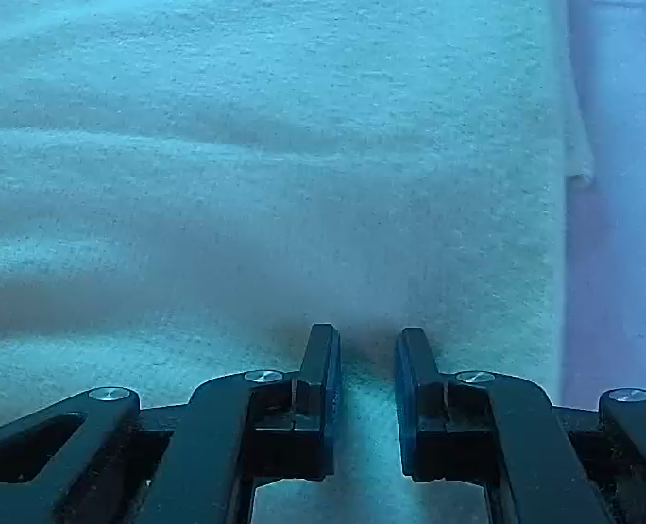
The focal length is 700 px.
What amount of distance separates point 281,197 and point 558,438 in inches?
4.09

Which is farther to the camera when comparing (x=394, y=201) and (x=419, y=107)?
(x=419, y=107)

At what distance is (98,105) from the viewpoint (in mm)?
217

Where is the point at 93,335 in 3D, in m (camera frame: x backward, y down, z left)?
(-0.149, 0.017, 0.050)

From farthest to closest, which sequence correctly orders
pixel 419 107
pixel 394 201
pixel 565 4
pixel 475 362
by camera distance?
1. pixel 565 4
2. pixel 419 107
3. pixel 394 201
4. pixel 475 362

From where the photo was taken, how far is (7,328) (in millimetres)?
151

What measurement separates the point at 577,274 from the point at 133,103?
0.469 feet

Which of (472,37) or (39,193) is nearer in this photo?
(39,193)

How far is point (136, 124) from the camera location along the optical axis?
20.9 cm

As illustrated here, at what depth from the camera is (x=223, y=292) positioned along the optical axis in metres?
0.15

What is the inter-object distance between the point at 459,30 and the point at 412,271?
108mm

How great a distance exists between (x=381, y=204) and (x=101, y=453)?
0.354 feet

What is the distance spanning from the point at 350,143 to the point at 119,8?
12.7 centimetres

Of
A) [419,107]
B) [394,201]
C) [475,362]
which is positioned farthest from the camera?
[419,107]

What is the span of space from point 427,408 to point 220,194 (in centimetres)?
8.9

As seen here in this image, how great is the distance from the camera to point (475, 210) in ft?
0.55

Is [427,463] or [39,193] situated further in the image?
[39,193]

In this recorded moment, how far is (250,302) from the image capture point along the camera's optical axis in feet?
0.50

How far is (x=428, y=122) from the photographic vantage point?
0.19m

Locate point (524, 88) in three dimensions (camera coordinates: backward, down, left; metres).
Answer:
(-0.196, -0.050, -0.059)

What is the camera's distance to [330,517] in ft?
0.41

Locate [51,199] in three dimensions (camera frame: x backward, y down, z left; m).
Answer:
(-0.171, -0.015, 0.070)

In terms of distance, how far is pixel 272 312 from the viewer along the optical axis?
0.491ft
